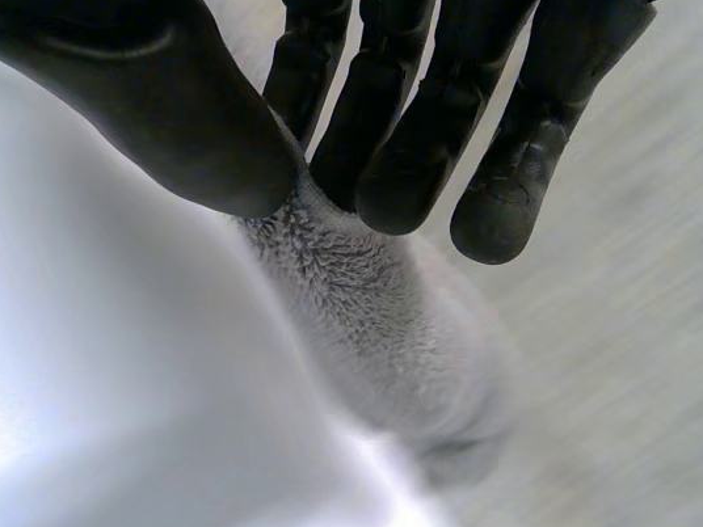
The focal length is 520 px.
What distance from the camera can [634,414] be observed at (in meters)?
0.533

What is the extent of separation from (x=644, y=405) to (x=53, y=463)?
1.737 feet

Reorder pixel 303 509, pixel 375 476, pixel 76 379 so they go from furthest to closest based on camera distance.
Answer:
pixel 375 476 > pixel 303 509 > pixel 76 379

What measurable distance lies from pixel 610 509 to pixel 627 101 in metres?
0.418

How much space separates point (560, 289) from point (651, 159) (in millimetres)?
155

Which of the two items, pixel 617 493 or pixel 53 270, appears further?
pixel 617 493

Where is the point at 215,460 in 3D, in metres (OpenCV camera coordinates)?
(-0.116, 0.168, 0.434)

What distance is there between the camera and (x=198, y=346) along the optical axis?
511 millimetres

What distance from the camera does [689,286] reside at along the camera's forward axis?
0.513 m

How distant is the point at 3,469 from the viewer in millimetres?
302

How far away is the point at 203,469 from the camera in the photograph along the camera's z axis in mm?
418

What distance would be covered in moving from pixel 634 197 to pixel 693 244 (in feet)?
0.227

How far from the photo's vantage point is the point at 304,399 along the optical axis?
0.589 m

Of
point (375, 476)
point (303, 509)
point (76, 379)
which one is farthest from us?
point (375, 476)

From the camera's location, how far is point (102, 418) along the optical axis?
376 mm

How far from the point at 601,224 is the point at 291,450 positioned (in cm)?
39.2

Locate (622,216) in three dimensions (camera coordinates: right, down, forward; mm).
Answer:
(274, -47, 536)

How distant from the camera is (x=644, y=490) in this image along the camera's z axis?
531 mm

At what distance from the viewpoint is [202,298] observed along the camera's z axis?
56.3cm

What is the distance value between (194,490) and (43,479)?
117 millimetres

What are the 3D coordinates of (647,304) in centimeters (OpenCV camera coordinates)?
(29.5, 4.1, 52.8)
